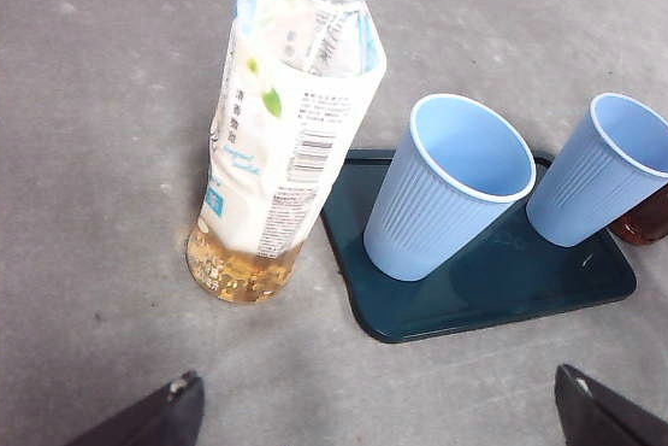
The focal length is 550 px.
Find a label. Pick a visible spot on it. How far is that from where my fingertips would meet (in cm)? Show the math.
Where the fingertips would meet: at (385, 384), depth ≈ 12.3 cm
Label: at (284, 124), depth ≈ 21.9 cm
Ahead = object depth − fingertip depth = 21.9 − 12.3 = 9.6 cm
Right of the fingertips ≈ -4.0 cm
Down from the fingertips ≈ -8.1 cm
Total distance = √(ahead² + right² + down²) = √(9.6² + (-4.0)² + (-8.1)²) = 13.2 cm
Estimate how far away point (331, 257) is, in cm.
37.6
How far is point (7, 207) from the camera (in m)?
0.309
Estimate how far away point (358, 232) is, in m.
0.392
